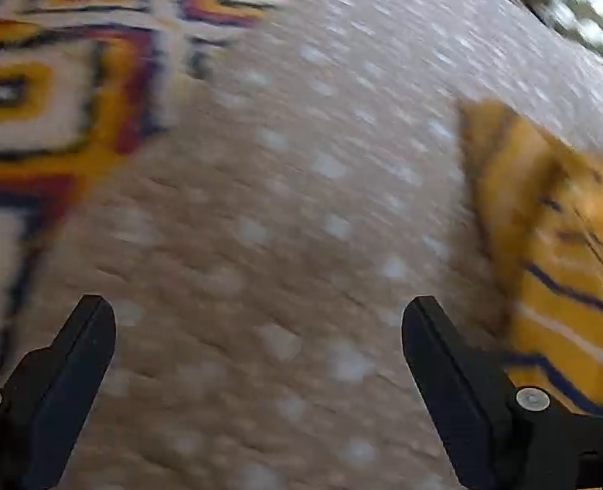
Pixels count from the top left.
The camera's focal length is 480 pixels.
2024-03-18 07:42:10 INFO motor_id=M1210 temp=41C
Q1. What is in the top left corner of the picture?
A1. A colourful patterned fabric

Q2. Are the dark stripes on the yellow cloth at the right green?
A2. No, the dark stripes on that yellow cloth are navy blue.

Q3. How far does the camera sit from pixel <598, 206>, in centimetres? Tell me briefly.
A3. 25.3 centimeters, roughly.

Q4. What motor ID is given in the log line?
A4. M1210

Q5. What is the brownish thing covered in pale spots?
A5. It looks like a spotted blanket or bedspread.

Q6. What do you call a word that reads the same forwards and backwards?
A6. A word that reads the same in both directions is called a palindrome.

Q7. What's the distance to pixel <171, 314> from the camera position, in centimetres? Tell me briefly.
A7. Looks like 15.7 centimeters.

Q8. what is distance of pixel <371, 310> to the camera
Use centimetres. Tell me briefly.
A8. Somewhere near 19.1 centimeters.

